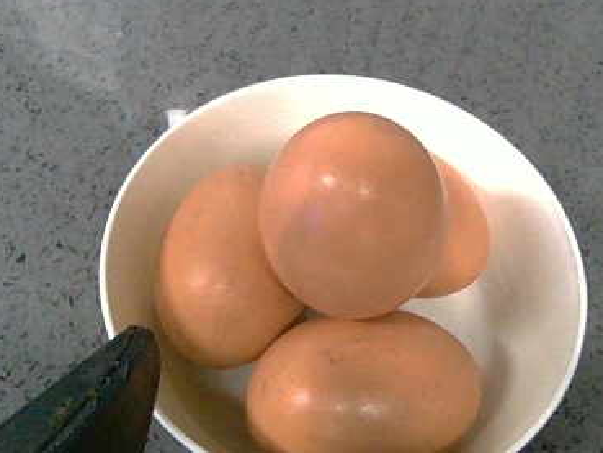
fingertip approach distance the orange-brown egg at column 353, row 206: 34 millimeters
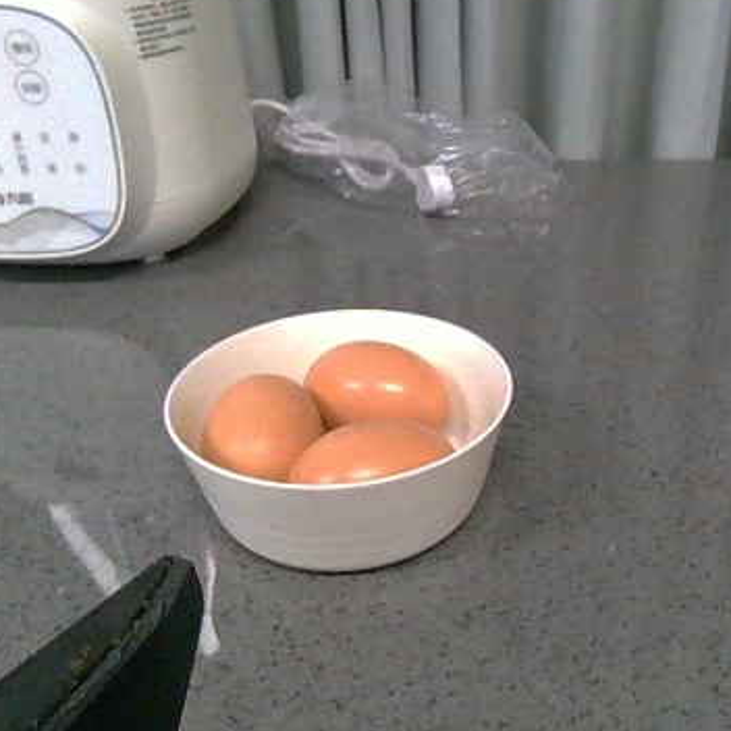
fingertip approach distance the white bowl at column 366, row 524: 120 millimeters
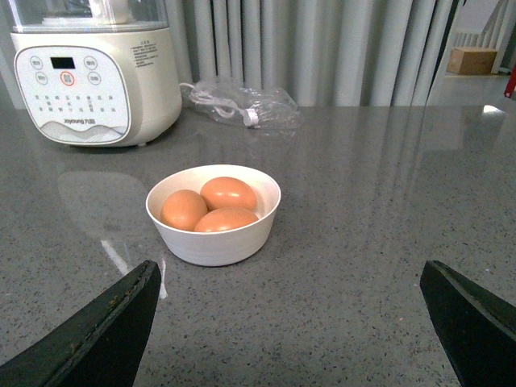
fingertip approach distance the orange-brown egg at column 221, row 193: 188 millimeters
